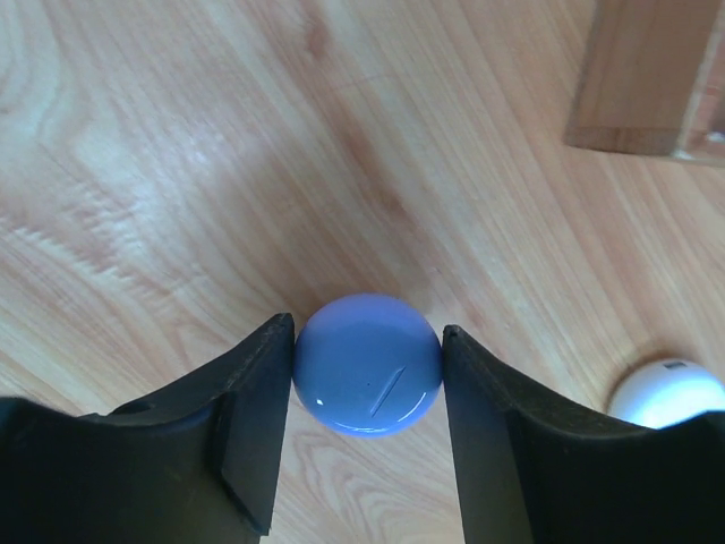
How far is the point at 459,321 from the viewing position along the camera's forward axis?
169 mm

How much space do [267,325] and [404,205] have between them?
60mm

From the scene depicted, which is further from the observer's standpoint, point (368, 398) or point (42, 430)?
point (368, 398)

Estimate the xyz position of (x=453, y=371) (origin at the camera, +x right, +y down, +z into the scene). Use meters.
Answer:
(0.024, 0.027, 0.125)

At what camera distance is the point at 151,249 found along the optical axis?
14.1 cm

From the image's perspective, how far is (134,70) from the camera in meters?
0.124

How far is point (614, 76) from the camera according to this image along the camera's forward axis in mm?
131

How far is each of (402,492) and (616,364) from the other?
4.25 inches

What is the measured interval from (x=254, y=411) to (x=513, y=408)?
0.184ft

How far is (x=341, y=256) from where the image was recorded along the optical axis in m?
0.153

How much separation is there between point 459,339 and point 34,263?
0.434 ft

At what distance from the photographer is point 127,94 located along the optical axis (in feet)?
0.413

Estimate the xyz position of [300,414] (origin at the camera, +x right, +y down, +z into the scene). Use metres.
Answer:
(-0.027, 0.053, 0.171)

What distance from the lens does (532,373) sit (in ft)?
0.601

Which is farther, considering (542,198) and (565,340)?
(565,340)

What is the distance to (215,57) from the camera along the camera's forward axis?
127 millimetres

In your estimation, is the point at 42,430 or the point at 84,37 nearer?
the point at 42,430
